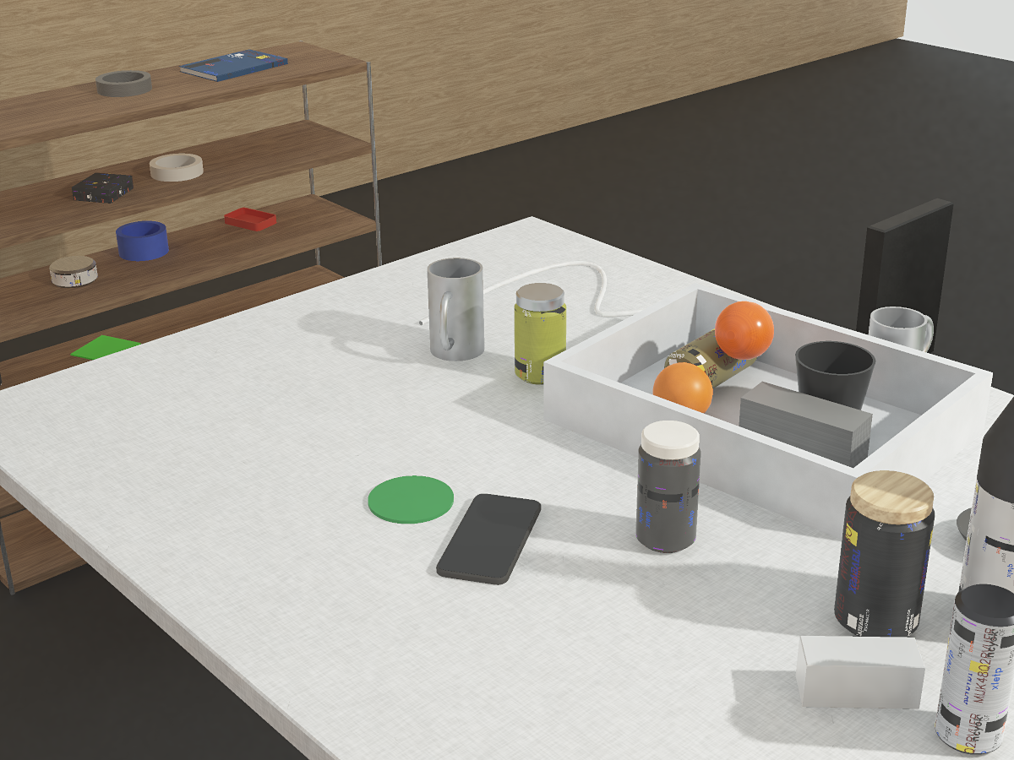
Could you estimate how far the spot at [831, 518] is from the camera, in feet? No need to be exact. around 5 ft
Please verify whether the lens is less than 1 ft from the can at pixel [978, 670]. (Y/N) N
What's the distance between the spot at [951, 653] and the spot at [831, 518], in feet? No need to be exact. around 1 ft
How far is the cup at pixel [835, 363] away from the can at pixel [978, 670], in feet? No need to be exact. around 2 ft
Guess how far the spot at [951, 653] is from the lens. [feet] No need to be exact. around 4 ft
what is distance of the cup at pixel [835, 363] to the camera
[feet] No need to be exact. around 5 ft
